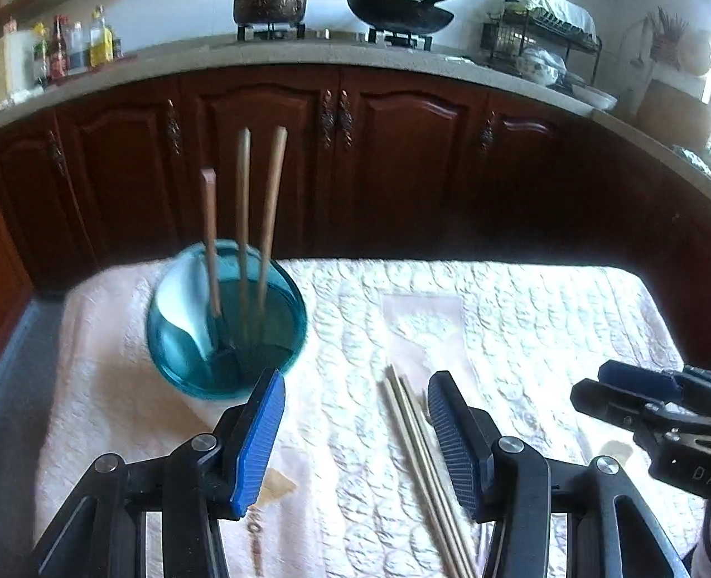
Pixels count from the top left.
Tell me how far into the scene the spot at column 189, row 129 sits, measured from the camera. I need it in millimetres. 731 mm.
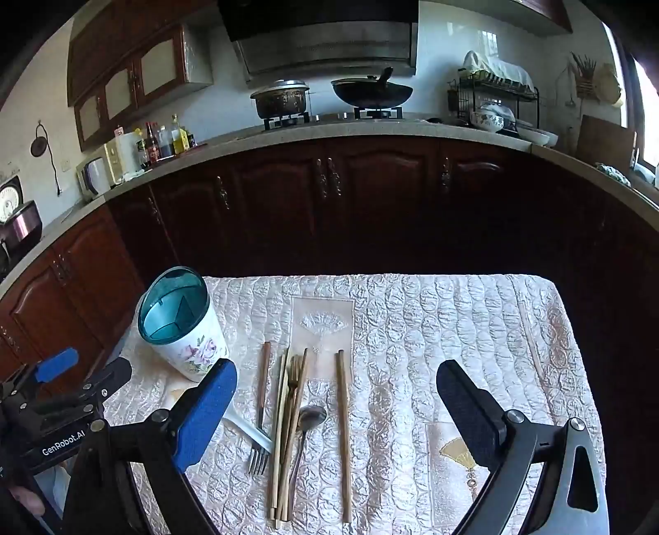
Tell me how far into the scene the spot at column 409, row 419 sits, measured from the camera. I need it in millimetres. 272 mm.
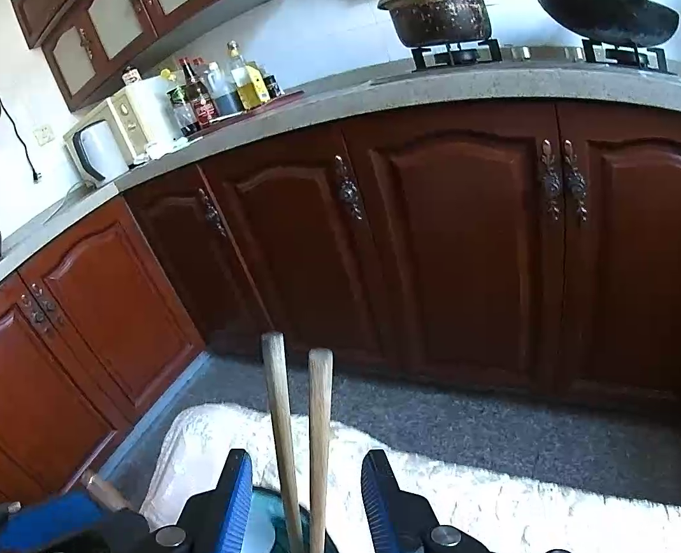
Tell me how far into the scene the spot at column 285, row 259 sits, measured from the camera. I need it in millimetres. 994 mm.
